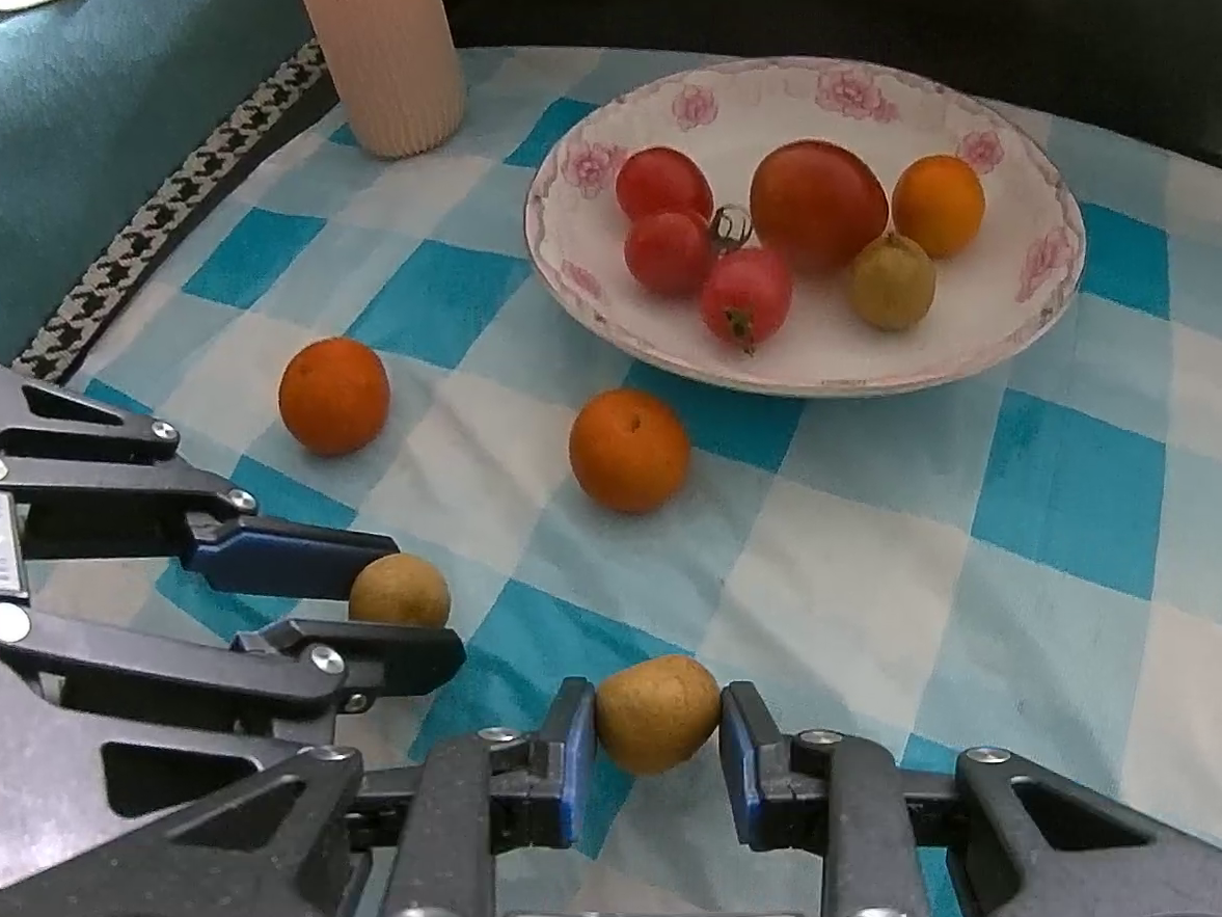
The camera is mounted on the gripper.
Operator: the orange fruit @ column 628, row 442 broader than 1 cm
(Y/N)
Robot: Y
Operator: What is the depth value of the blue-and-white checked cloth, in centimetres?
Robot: 17.6 cm
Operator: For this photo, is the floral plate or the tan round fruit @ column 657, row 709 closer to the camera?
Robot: the tan round fruit
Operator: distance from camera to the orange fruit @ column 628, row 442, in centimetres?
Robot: 19.1 cm
